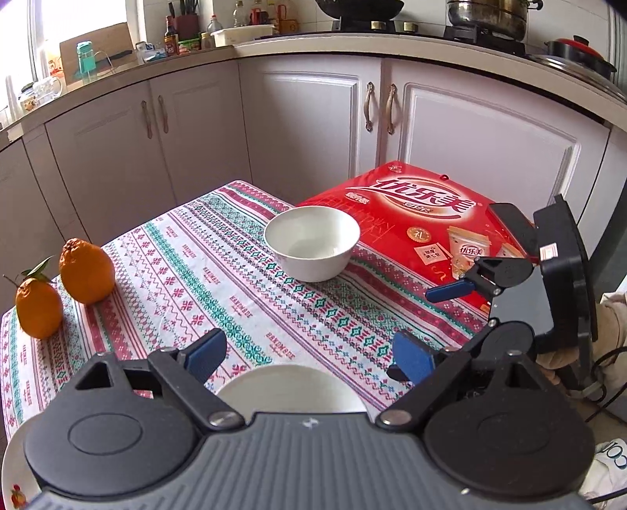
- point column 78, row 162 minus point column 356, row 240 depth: 35.3 centimetres
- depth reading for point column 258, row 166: 121.6 centimetres
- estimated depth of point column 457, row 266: 38.6 centimetres
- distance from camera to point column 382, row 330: 29.7 centimetres
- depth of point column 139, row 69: 65.6 centimetres
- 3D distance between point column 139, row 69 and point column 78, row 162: 35.5 centimetres
